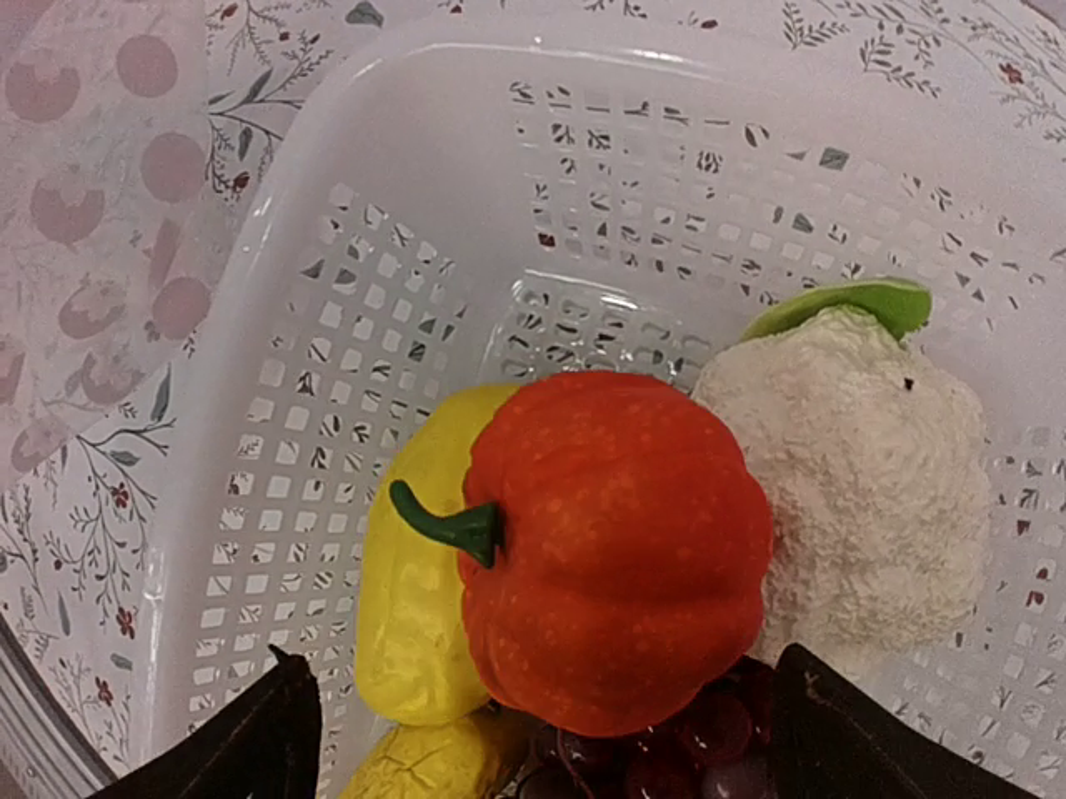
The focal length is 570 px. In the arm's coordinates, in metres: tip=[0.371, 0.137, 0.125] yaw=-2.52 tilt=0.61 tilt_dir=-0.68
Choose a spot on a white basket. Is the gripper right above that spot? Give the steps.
White basket: pixel (517, 198)
Going straight down, the gripper lands at: (542, 686)
Offset right in the image: about -0.017 m
Offset up in the image: about 0.129 m
Image right, in the arm's axes = (cos(yaw), sin(yaw)) = (cos(-2.52), sin(-2.52)) = (-0.813, -0.582)
Image up, in the arm's axes = (-sin(yaw), cos(yaw)) = (0.582, -0.813)
Move = offset right * image right + offset up * image up = -0.017 * (-0.813, -0.582) + 0.129 * (0.582, -0.813) = (0.089, -0.095) m
Target = tip + move = (0.371, 0.137) + (0.089, -0.095) = (0.460, 0.042) m
Length of the move = sqrt(0.089^2 + (-0.095)^2) = 0.130 m
Lined up (within 0.02 m)? 0.130 >= 0.02, so no
